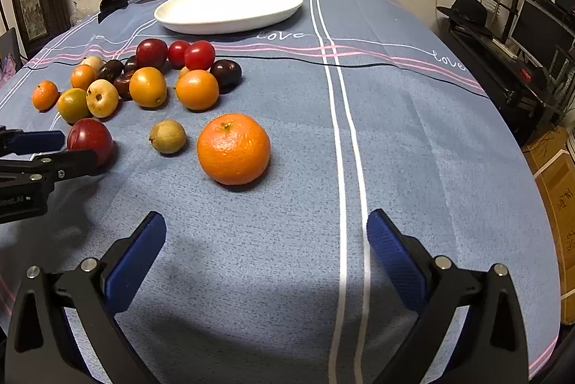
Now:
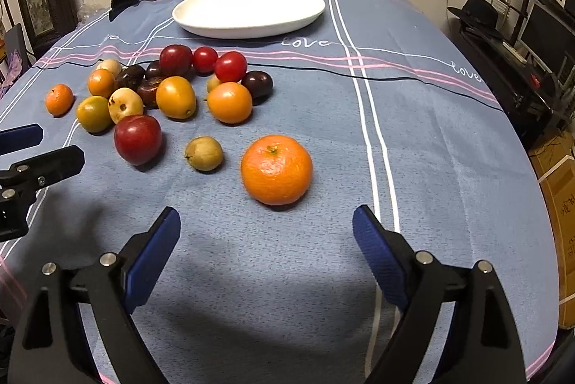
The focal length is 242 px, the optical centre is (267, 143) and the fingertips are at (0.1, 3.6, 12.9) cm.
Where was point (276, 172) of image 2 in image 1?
[227, 147]
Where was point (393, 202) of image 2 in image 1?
[361, 184]
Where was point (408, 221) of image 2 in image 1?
[377, 203]
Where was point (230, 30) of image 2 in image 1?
[205, 25]
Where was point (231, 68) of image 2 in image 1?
[199, 56]
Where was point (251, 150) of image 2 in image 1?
[207, 128]
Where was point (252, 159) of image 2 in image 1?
[206, 135]
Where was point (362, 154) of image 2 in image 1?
[328, 136]
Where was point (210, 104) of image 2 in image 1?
[178, 91]
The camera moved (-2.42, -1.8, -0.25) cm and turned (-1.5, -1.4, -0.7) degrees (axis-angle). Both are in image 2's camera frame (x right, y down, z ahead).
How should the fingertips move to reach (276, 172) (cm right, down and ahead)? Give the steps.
In image 1: (227, 147)
Lens distortion: small
Corrected for the turn = (227, 147) rotated by (1.5, 1.4, 0.7) degrees = (233, 140)
Parallax in x = 233 - 276 = -43 px
Pixels from centre = 233 - 267 = -34 px
Depth = (focal length * move right - pixels from centre * move ahead) / parallax = (242 * (-2.42) - (-34) * (-0.25)) / (-43) = (-585.64 - 8.5) / (-43) = -594.14 / (-43) = 13.8 cm
Right of the camera = (x - centre x) * depth / focal length = (276 - 267) * 13.8 / 242 = 0.5 cm
Down from the camera = (y - centre y) * depth / focal length = (172 - 143) * 13.8 / 242 = 1.7 cm
From the fingertips = (right, down, depth) - fingertips = (0.5, 1.7, 13.8) - (0.1, 3.6, 12.9) = (0.4, -1.9, 0.9) cm
Between the fingers? maybe
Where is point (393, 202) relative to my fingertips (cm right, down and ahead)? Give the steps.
In image 1: (361, 184)
Lens distortion: too large to triangulate
Depth by eye: about 14.9 cm
Right of the camera: about 8.8 cm
Down from the camera: about 4.2 cm
From the fingertips = (right, down, depth) - fingertips = (8.8, 4.2, 14.9) - (0.1, 3.6, 12.9) = (8.7, 0.6, 2.0) cm
Between the fingers? no
